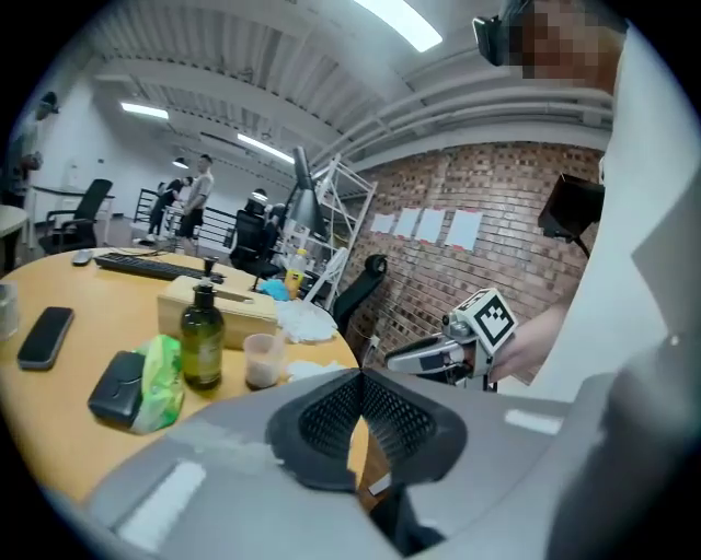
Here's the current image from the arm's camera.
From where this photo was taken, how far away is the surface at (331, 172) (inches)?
~62.6 in
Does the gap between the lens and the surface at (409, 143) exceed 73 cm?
yes
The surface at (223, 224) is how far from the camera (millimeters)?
~3693 mm
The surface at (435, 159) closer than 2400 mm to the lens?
yes
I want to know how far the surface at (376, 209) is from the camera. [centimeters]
~187.0 cm
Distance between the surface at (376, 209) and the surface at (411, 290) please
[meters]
~1.126 m
